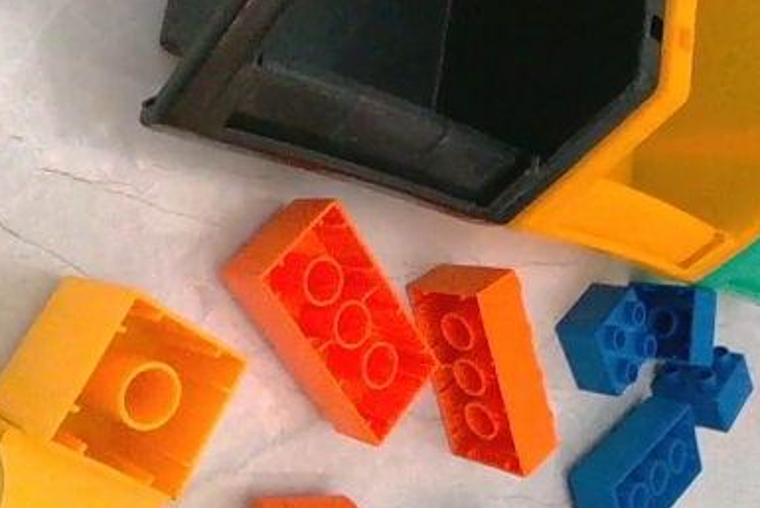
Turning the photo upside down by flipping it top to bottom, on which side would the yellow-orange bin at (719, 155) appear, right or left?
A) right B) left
A)
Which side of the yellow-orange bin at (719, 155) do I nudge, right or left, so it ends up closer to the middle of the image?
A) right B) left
A)
